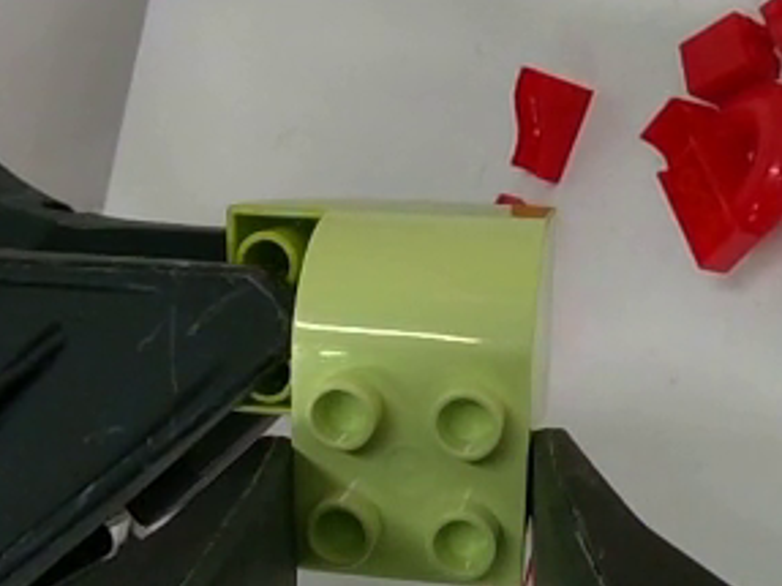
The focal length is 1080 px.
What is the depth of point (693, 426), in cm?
29.4
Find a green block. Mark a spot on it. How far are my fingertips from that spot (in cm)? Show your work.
Where the fingertips would meet: at (416, 455), depth ≈ 14.9 cm
Green block: at (410, 391), depth ≈ 13.7 cm
Ahead = object depth - fingertip depth = 13.7 - 14.9 = -1.2 cm
Right of the fingertips ≈ 0.0 cm
Down from the fingertips ≈ -1.0 cm
Distance = sqrt(ahead^2 + right^2 + down^2) = sqrt((-1.2)^2 + 0.0^2 + (-1.0)^2) = 1.6 cm
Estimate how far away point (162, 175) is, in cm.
59.4
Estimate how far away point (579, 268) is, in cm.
33.5
